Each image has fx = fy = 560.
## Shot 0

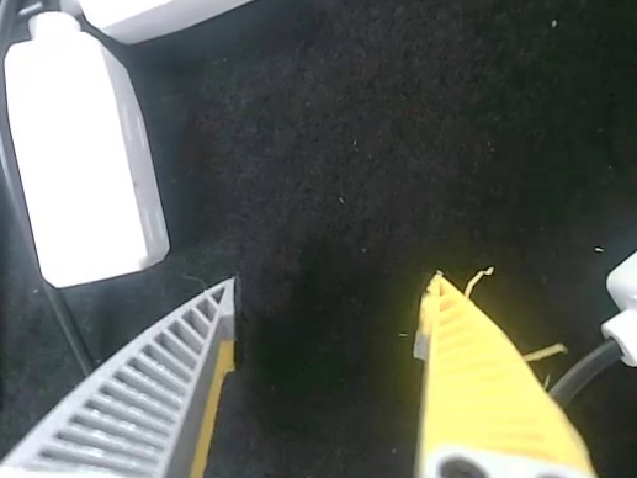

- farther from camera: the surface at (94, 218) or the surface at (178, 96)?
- The surface at (178, 96)
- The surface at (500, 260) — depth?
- 14.3 cm
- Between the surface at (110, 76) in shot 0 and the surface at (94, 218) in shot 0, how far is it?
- 2.9 cm
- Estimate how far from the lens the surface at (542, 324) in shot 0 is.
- 14.4 cm
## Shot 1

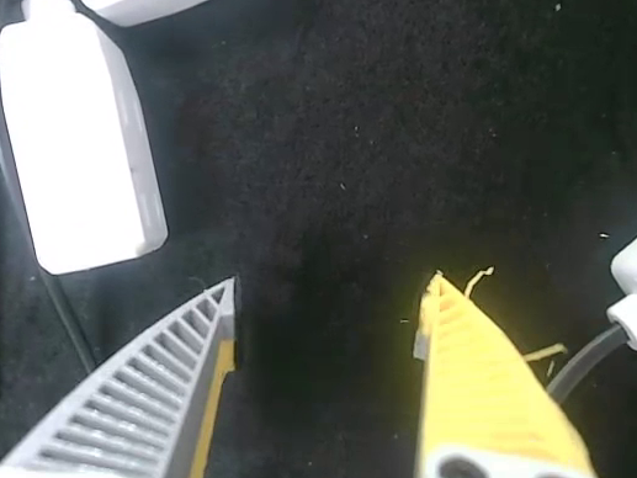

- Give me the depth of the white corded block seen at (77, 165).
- 10.7 cm
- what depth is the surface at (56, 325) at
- 13.7 cm
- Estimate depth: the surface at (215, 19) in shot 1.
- 13.5 cm
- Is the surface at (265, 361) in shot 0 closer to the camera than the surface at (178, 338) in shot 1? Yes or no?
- No
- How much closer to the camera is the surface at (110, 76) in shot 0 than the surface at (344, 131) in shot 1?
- 2.7 cm
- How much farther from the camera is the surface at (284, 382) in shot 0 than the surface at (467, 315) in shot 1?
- 2.8 cm
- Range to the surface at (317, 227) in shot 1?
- 13.9 cm
